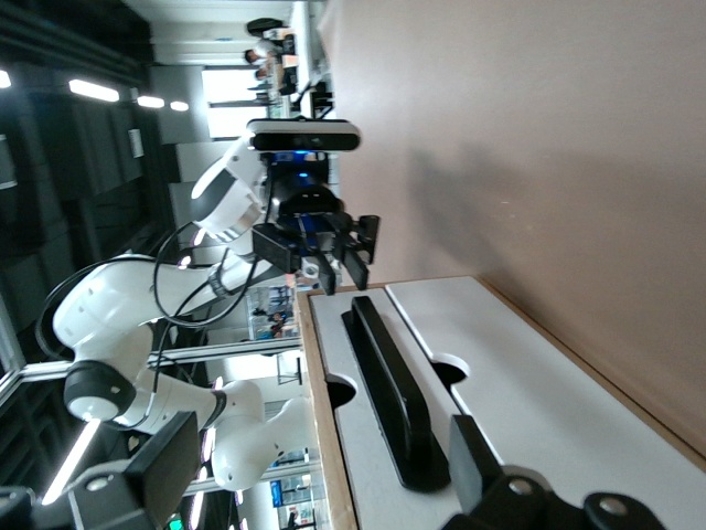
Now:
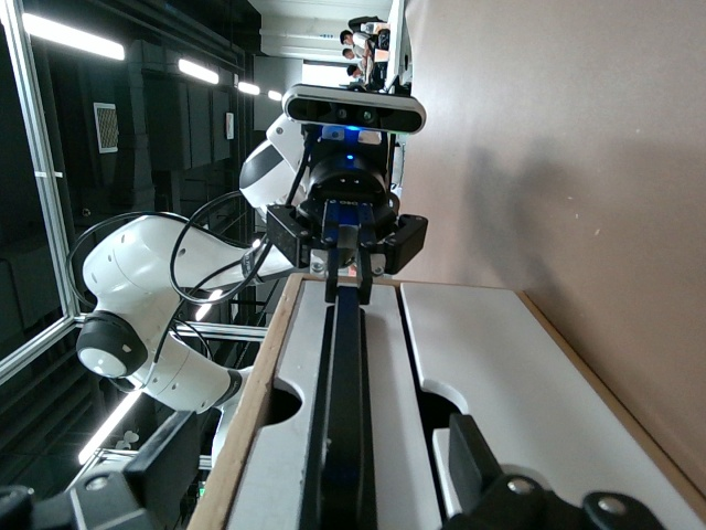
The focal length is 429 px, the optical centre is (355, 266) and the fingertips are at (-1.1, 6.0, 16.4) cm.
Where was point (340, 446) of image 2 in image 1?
[414, 400]
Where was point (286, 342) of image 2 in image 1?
[322, 347]
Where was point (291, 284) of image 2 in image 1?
[301, 300]
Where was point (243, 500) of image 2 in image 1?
[349, 452]
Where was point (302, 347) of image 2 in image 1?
[336, 348]
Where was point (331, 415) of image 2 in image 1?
[397, 383]
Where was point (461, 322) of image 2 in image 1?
[444, 309]
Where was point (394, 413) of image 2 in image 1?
[421, 380]
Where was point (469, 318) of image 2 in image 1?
[448, 304]
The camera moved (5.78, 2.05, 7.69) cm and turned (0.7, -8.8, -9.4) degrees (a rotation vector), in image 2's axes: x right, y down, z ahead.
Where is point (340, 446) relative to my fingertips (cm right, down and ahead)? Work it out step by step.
Same point in image 1: (414, 400)
Lens distortion: small
Corrected for the turn = (414, 400) rotated by (-0.7, 8.8, 9.4) degrees = (459, 423)
Parallax in x = 459 - 340 = 119 px
Pixels from centre = 459 - 355 = 104 px
Depth = (focal length * move right - pixels from centre * move ahead) / parallax = (429 * 5.78 - 104 * 7.69) / 119 = (2479.62 - 799.76) / 119 = 1679.86 / 119 = 14.1 cm
Right of the camera = (x - centre x) * depth / focal length = (340 - 355) * 14.1 / 429 = -0.5 cm
Down from the camera = (y - centre y) * depth / focal length = (446 - 266) * 14.1 / 429 = 5.9 cm
Offset = (right, down, depth) - fingertips = (-0.5, 5.9, 14.1) - (-1.1, 6.0, 16.4) = (0.6, -0.1, -2.3) cm
If I closed now, would that point be between the fingertips? yes
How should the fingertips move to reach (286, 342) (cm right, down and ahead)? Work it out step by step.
Same point in image 1: (322, 347)
Lens distortion: small
Corrected for the turn = (322, 347) rotated by (-0.7, 8.8, 9.4) degrees = (374, 351)
Parallax in x = 374 - 286 = 88 px
Pixels from centre = 374 - 355 = 19 px
Depth = (focal length * move right - pixels from centre * move ahead) / parallax = (429 * 5.78 - 19 * 7.69) / 88 = (2479.62 - 146.11) / 88 = 2333.51 / 88 = 26.5 cm
Right of the camera = (x - centre x) * depth / focal length = (286 - 355) * 26.5 / 429 = -4.3 cm
Down from the camera = (y - centre y) * depth / focal length = (342 - 266) * 26.5 / 429 = 4.7 cm
Offset = (right, down, depth) - fingertips = (-4.3, 4.7, 26.5) - (-1.1, 6.0, 16.4) = (-3.2, -1.3, 10.1) cm
If I closed now, would that point be between the fingertips? no
